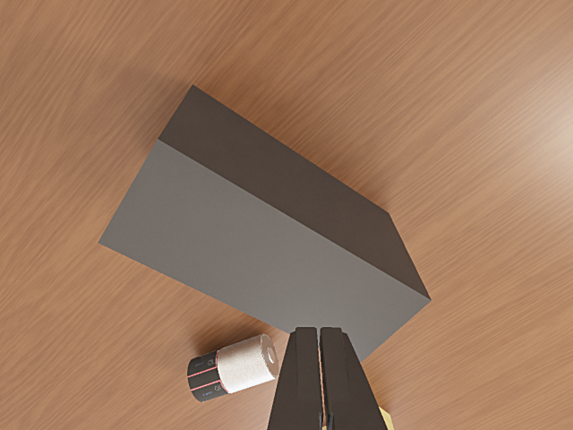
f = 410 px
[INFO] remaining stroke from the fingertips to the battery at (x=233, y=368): 11.3 centimeters
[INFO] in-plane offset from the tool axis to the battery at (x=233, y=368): Left 4.8 centimeters, down 14.9 centimeters
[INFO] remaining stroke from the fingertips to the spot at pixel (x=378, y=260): 6.8 centimeters
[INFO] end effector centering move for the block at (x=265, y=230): Left 1.9 centimeters, up 0.2 centimeters
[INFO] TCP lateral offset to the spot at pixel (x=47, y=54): Left 13.2 centimeters
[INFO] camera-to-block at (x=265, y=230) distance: 17.3 centimeters
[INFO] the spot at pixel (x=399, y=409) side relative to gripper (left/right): Right
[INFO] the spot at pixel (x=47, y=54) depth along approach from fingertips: 13.3 centimeters
